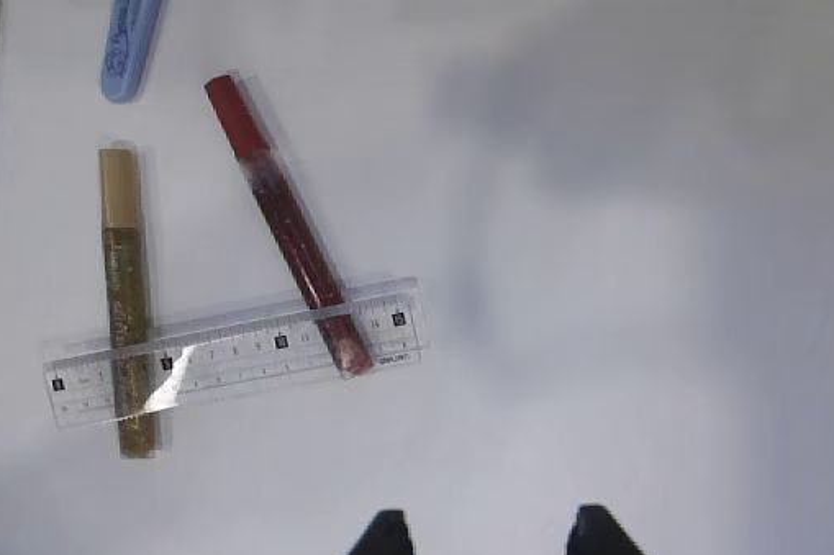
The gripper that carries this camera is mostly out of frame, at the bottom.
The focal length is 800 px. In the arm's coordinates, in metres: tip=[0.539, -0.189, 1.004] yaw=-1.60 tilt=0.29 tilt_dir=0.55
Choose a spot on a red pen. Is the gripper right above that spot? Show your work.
Red pen: at (267, 180)
Spot straight below the gripper: (555, 330)
Gap right in the picture: about -0.117 m
Gap up in the picture: about 0.059 m
Picture right, in the arm's axes = (cos(yaw), sin(yaw)) = (cos(-1.60), sin(-1.60)) = (-0.029, -1.000)
Picture up, in the arm's axes = (-sin(yaw), cos(yaw)) = (1.000, -0.029)
Move = gap right * picture right + gap up * picture up = -0.117 * (-0.029, -1.000) + 0.059 * (1.000, -0.029) = (0.062, 0.115) m
New position = tip + move = (0.539, -0.189) + (0.062, 0.115) = (0.601, -0.074) m
Length of the move = sqrt(0.062^2 + 0.115^2) = 0.131 m
Lined up (within 0.02 m)? 0.131 >= 0.02, so no
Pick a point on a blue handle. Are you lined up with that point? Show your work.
Blue handle: at (133, 23)
Spot straight below the gripper: (555, 330)
Gap right in the picture: about -0.174 m
Gap up in the picture: about 0.121 m
Picture right, in the arm's axes = (cos(yaw), sin(yaw)) = (cos(-1.60), sin(-1.60)) = (-0.029, -1.000)
Picture up, in the arm's axes = (-sin(yaw), cos(yaw)) = (1.000, -0.029)
Move = gap right * picture right + gap up * picture up = -0.174 * (-0.029, -1.000) + 0.121 * (1.000, -0.029) = (0.126, 0.170) m
New position = tip + move = (0.539, -0.189) + (0.126, 0.170) = (0.665, -0.019) m
Length of the move = sqrt(0.126^2 + 0.170^2) = 0.212 m
Lined up (within 0.02 m)? 0.212 >= 0.02, so no
